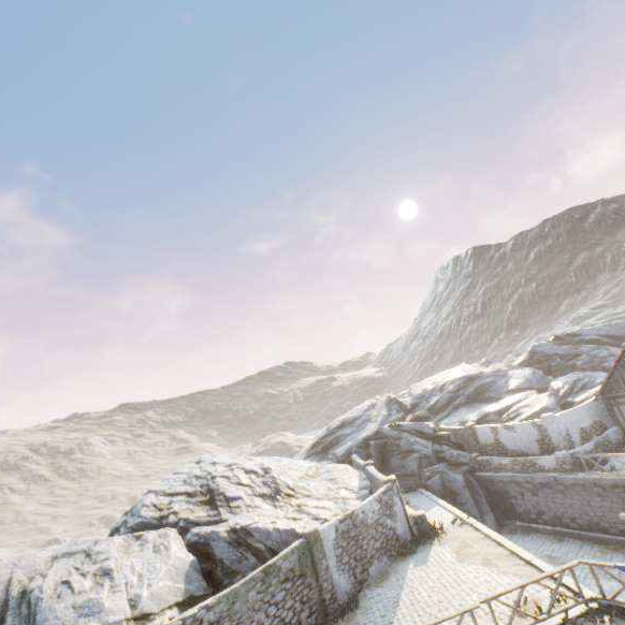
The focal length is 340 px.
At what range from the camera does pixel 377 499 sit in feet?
58.1

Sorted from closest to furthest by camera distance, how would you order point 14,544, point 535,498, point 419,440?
point 535,498
point 419,440
point 14,544

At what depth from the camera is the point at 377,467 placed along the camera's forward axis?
1115 inches

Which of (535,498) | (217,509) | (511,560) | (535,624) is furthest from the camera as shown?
(535,498)

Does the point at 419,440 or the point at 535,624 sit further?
the point at 419,440

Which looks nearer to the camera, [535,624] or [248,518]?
[535,624]

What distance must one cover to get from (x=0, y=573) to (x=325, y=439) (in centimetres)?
2839

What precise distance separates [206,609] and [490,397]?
3206cm

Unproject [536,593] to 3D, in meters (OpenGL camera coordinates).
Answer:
(7.70, -9.68, -11.85)

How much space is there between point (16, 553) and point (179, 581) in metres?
84.9

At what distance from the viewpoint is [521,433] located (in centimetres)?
2341

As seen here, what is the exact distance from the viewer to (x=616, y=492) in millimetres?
18268

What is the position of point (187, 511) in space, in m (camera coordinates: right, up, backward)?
(-7.20, -11.53, -19.96)

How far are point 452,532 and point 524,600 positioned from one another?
6.63 meters

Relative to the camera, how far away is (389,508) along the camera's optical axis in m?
17.9

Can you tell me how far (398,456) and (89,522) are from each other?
8715 centimetres

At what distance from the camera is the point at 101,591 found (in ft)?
41.3

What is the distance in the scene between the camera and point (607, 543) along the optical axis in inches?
728

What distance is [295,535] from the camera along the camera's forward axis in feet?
53.9

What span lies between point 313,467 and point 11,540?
86.3 metres

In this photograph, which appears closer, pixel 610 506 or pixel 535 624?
pixel 535 624

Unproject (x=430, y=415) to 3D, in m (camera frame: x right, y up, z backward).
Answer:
(12.24, -10.76, -35.74)

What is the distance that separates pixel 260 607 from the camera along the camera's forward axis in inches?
502
